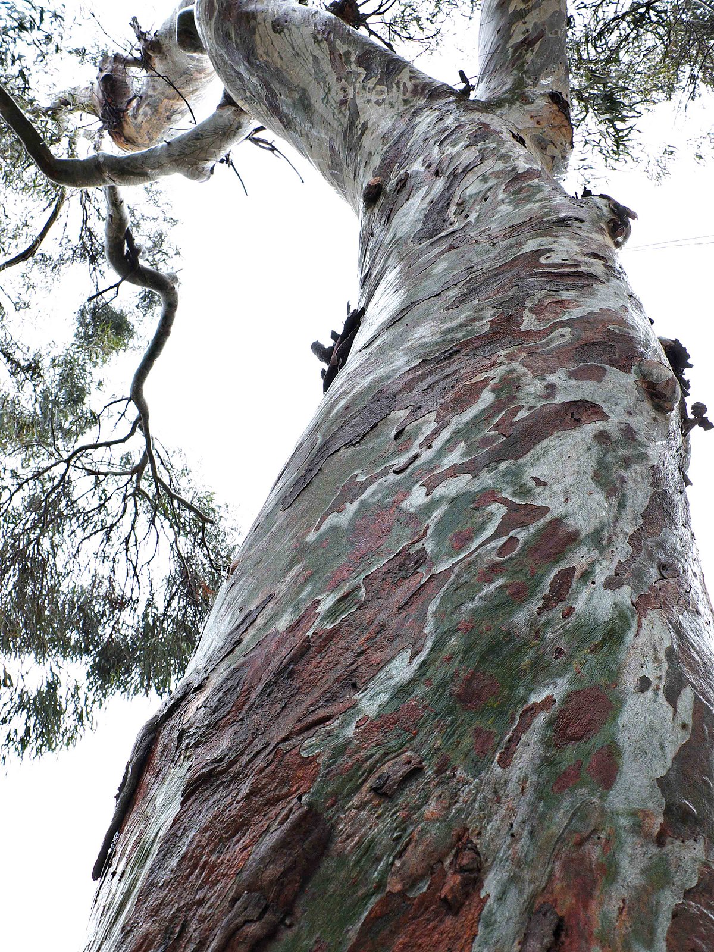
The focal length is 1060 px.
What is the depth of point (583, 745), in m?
1.226
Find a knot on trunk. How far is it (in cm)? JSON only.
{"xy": [338, 347], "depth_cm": 217.1}
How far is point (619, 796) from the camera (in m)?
1.196
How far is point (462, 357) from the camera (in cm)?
164.5
